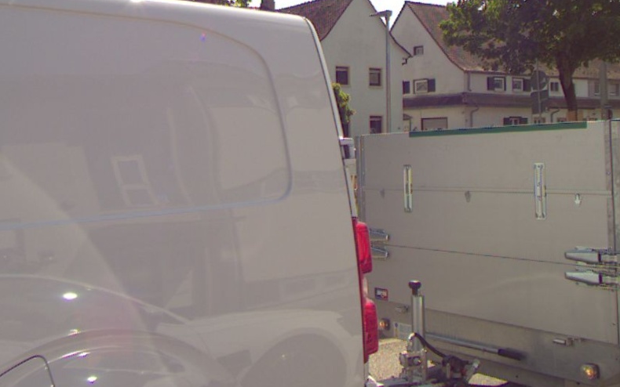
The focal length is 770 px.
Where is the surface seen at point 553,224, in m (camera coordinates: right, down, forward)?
(1.22, 0.14, 4.27)

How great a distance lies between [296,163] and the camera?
225cm

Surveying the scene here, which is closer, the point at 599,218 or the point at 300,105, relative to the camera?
the point at 300,105

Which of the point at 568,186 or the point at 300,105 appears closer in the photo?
the point at 300,105

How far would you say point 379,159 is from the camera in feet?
8.16

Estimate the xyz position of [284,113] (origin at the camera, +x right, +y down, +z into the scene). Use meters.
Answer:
(-0.08, -0.23, 2.27)

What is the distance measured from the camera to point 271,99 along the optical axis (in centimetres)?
225

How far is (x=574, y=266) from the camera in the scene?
412cm

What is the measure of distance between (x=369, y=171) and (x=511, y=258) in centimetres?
221

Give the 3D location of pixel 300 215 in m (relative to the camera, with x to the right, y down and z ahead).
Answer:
(-0.03, 0.06, 2.24)

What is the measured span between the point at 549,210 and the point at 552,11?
944 inches

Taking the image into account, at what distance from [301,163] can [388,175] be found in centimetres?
37

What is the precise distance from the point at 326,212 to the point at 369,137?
1.03 feet

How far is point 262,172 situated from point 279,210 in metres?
0.11

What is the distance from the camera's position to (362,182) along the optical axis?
241 cm

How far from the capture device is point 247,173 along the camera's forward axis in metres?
2.13

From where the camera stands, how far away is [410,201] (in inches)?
100

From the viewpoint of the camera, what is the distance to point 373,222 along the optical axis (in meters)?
2.40

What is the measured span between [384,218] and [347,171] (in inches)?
7.4

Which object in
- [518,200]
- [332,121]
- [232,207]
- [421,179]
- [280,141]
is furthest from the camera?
[518,200]

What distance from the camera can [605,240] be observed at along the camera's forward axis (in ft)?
13.3

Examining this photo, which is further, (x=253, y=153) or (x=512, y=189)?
(x=512, y=189)

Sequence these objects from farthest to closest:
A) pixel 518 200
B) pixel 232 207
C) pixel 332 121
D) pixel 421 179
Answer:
pixel 518 200 > pixel 421 179 > pixel 332 121 > pixel 232 207
